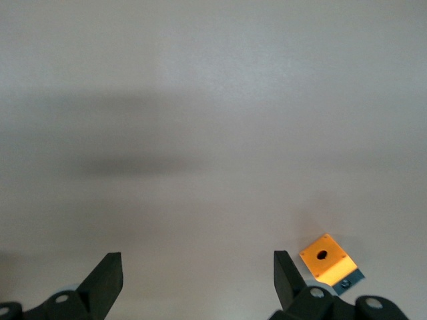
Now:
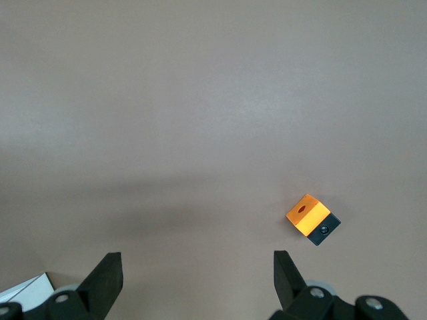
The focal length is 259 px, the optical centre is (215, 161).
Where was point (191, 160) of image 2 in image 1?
[200, 187]
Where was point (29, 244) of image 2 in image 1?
out of view
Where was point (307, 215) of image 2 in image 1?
[331, 268]
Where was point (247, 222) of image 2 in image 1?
[255, 259]
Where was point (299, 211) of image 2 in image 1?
[318, 257]
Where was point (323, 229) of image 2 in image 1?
[344, 282]
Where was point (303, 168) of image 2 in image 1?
[329, 206]
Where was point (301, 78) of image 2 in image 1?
[350, 101]
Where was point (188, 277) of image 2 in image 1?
[180, 311]
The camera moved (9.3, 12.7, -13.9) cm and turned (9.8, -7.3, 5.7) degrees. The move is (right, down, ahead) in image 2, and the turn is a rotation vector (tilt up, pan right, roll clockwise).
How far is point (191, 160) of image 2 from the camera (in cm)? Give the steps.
In image 1: (200, 187)
Lens distortion: small
Corrected for the turn = (200, 187) rotated by (-9.8, 7.3, -5.7) degrees = (238, 233)
Parallax in y = 233 − 160 = 73 px
Pixels from centre = 233 − 161 = 72 px
Depth = (focal length × move down − pixels from centre × move ahead) ÷ parallax = (259 × 12.7 − 72 × (-13.9)) ÷ 73 = (3289.3 − (-1000.8)) ÷ 73 = 4290.1 ÷ 73 = 58.8 cm
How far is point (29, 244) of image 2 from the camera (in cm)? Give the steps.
In image 1: out of view, so can't triangulate
Depth by eye ≈ 60.9 cm
